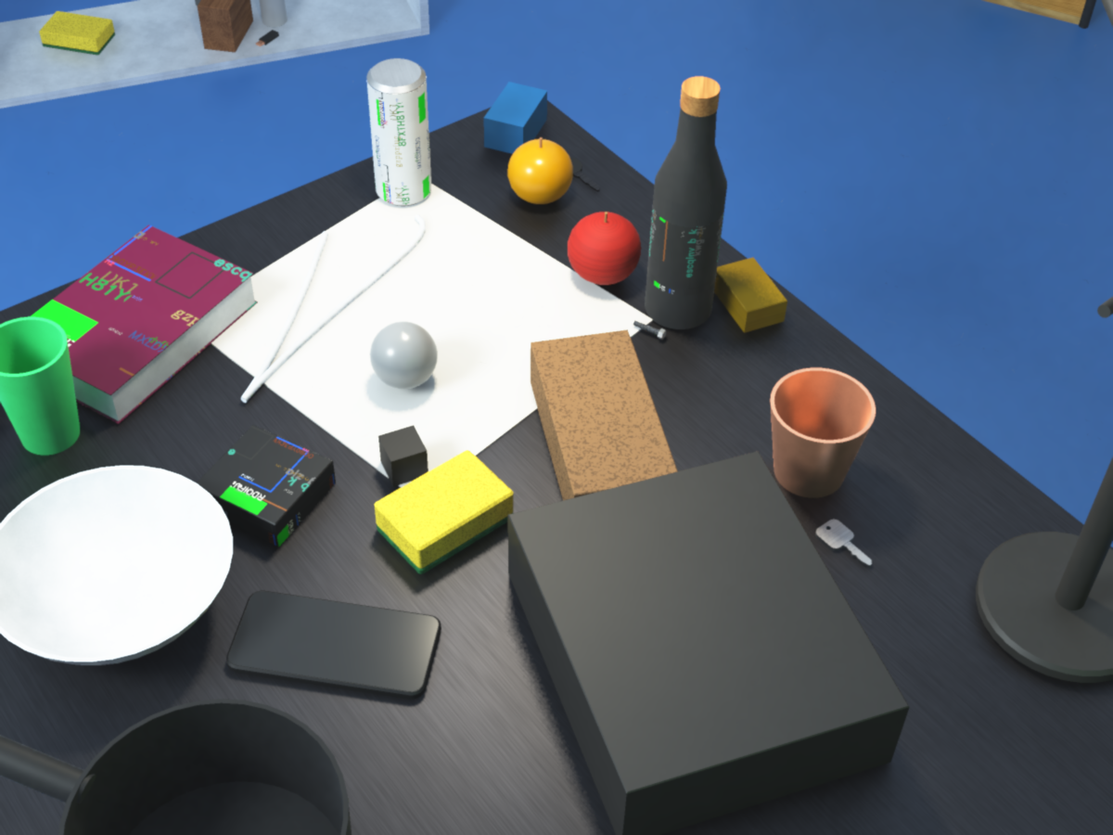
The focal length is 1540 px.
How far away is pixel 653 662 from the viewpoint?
1025 millimetres

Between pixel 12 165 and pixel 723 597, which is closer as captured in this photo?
pixel 723 597

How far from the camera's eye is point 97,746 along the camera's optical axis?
105.3 centimetres

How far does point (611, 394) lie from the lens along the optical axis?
48.29 inches

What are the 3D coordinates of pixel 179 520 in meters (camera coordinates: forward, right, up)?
(1.162, -0.285, -0.077)

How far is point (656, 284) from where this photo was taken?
52.23 inches

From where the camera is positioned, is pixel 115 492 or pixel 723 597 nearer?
pixel 723 597

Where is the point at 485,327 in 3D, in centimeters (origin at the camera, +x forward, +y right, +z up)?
(134.7, -6.2, 7.9)

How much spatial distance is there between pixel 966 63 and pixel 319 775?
2.21 metres

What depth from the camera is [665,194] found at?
1256 millimetres

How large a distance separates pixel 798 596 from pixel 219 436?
1.618ft

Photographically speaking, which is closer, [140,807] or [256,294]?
[140,807]

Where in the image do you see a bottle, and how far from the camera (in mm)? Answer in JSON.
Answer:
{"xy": [687, 215], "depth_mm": 1258}

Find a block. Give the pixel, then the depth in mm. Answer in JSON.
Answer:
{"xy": [515, 117], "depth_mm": 1507}

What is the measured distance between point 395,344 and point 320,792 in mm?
396

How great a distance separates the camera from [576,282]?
4.561ft

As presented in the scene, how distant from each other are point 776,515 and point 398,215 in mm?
525

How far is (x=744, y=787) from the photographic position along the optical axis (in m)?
1.01

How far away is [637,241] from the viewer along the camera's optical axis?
1362 millimetres
